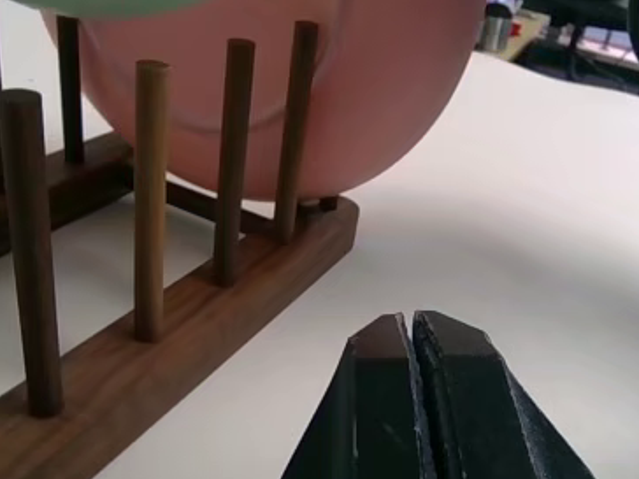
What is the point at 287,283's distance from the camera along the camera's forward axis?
249mm

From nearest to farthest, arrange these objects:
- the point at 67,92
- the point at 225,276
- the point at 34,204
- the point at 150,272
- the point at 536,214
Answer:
the point at 34,204
the point at 150,272
the point at 225,276
the point at 67,92
the point at 536,214

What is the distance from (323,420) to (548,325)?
0.702ft

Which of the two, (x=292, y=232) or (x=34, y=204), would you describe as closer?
(x=34, y=204)

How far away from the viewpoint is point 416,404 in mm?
72

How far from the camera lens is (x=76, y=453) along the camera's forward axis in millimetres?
165

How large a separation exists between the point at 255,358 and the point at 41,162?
4.21 inches

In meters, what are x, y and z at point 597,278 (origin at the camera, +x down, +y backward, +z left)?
(0.018, -0.311, -0.127)

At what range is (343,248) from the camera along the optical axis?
0.289 metres

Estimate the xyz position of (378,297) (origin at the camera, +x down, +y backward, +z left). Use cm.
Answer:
(2.3, -26.7, -2.3)

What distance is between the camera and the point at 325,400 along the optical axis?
0.077 m

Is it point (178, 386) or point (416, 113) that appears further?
point (416, 113)

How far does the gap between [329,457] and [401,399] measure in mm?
10

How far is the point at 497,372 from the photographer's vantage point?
0.078 metres

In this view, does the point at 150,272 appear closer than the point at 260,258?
Yes

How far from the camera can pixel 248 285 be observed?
0.232m

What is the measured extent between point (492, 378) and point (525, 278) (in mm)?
234

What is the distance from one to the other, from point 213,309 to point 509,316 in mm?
121

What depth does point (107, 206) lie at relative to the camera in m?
0.299

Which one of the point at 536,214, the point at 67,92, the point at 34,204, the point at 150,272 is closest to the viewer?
the point at 34,204

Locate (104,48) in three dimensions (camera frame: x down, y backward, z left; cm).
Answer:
(-7.3, -27.1, 8.2)

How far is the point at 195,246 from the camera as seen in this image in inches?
11.01

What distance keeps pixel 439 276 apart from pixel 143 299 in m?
0.139
